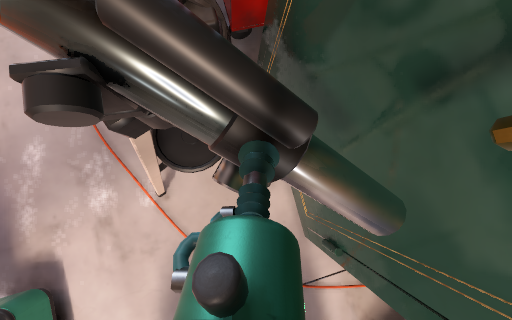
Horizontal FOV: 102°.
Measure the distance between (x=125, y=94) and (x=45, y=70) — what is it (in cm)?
3.0

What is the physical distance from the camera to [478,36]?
157mm

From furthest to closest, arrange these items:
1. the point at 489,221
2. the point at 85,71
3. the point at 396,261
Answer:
1. the point at 396,261
2. the point at 489,221
3. the point at 85,71

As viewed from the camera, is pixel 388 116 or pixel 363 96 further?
pixel 363 96

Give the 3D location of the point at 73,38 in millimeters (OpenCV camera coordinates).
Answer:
(-79, -53, 91)

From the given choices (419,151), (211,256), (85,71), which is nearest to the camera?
(211,256)

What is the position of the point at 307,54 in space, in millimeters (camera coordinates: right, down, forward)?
(104, -214, 421)

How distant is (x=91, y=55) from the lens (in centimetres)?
9.4

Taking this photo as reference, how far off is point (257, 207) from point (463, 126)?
210 mm

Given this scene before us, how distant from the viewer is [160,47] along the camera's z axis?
72 millimetres

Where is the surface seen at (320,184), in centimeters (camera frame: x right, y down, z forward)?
(4.5, 1.7, 14.6)

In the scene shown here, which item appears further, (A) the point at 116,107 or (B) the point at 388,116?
(B) the point at 388,116

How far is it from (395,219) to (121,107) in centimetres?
22.1

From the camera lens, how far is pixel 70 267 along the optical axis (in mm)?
740

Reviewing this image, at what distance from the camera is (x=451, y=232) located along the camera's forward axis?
21.8 centimetres

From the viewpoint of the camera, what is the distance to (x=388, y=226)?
0.17 meters

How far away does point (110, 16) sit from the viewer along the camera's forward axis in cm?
6.7

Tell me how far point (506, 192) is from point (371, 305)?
906 mm

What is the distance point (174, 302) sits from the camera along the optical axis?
0.76 metres

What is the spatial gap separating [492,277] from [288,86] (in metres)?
0.51

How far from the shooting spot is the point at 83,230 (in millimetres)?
756

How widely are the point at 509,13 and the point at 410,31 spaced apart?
75 mm

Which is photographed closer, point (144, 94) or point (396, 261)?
point (144, 94)
